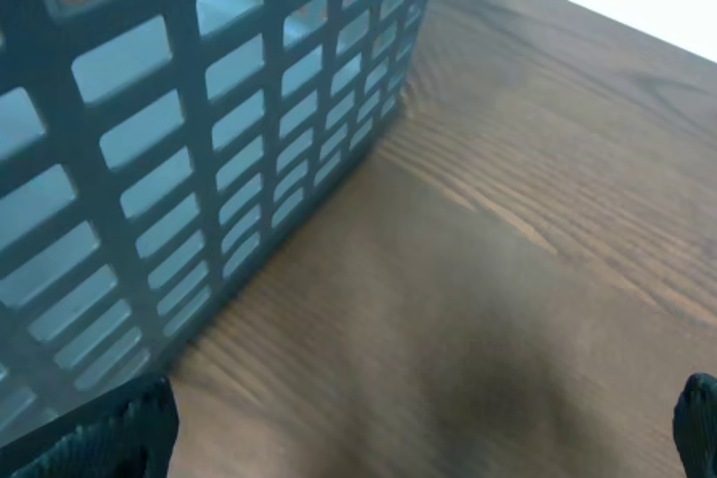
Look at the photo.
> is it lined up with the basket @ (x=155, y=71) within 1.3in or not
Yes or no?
No.
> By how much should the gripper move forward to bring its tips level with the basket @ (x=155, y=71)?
Roughly 0.064m.
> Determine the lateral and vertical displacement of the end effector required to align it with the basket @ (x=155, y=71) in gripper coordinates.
Left by 0.067m, up by 0.048m.
